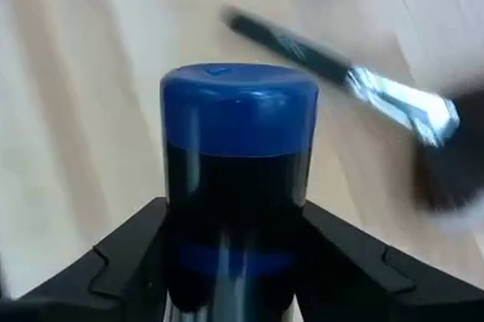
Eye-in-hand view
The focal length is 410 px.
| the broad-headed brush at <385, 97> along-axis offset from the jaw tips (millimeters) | 84 |
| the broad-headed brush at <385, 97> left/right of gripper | right |
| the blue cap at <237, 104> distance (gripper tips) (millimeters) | 47 |
